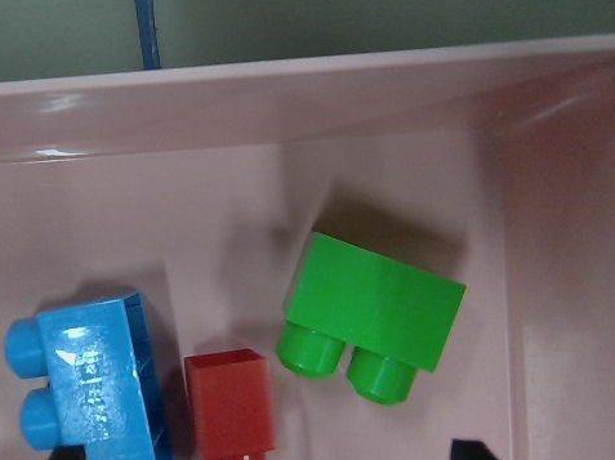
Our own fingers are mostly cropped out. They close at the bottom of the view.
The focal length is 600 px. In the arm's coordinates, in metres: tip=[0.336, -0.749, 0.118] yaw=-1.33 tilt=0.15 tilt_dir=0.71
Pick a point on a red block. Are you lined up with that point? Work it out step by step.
Red block: at (231, 419)
Where the gripper would land: (265, 388)
Offset right in the picture ≈ -0.014 m
Offset up in the picture ≈ -0.013 m
Picture right, in the arm's axes = (cos(yaw), sin(yaw)) = (cos(-1.33), sin(-1.33)) = (0.238, -0.971)
Picture up, in the arm's axes = (-sin(yaw), cos(yaw)) = (0.971, 0.238)
Move = offset right × picture right + offset up × picture up = -0.014 × (0.238, -0.971) + (-0.013) × (0.971, 0.238) = (-0.016, 0.011) m
New position = tip + move = (0.336, -0.749) + (-0.016, 0.011) = (0.320, -0.738) m
Length of the move = √((-0.016)² + 0.011²) = 0.019 m
Lined up (within 0.02 m)? 0.019 < 0.02, so yes
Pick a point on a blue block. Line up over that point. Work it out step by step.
Blue block: at (105, 416)
Where the gripper would land: (265, 388)
Offset right in the picture ≈ -0.065 m
Offset up in the picture ≈ -0.011 m
Picture right, in the arm's axes = (cos(yaw), sin(yaw)) = (cos(-1.33), sin(-1.33)) = (0.238, -0.971)
Picture up, in the arm's axes = (-sin(yaw), cos(yaw)) = (0.971, 0.238)
Move = offset right × picture right + offset up × picture up = -0.065 × (0.238, -0.971) + (-0.011) × (0.971, 0.238) = (-0.026, 0.060) m
New position = tip + move = (0.336, -0.749) + (-0.026, 0.060) = (0.310, -0.689) m
Length of the move = √((-0.026)² + 0.060²) = 0.065 m
Lined up before the move (within 0.02 m)? 0.065 ≥ 0.02, so no
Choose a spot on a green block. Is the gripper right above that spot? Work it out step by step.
Green block: at (371, 316)
Where the gripper would land: (265, 388)
Offset right in the picture ≈ 0.042 m
Offset up in the picture ≈ 0.029 m
Picture right, in the arm's axes = (cos(yaw), sin(yaw)) = (cos(-1.33), sin(-1.33)) = (0.238, -0.971)
Picture up, in the arm's axes = (-sin(yaw), cos(yaw)) = (0.971, 0.238)
Move = offset right × picture right + offset up × picture up = 0.042 × (0.238, -0.971) + 0.029 × (0.971, 0.238) = (0.038, -0.034) m
New position = tip + move = (0.336, -0.749) + (0.038, -0.034) = (0.374, -0.783) m
Length of the move = √(0.038² + (-0.034)²) = 0.051 m
Lined up (within 0.02 m)? 0.051 ≥ 0.02, so no
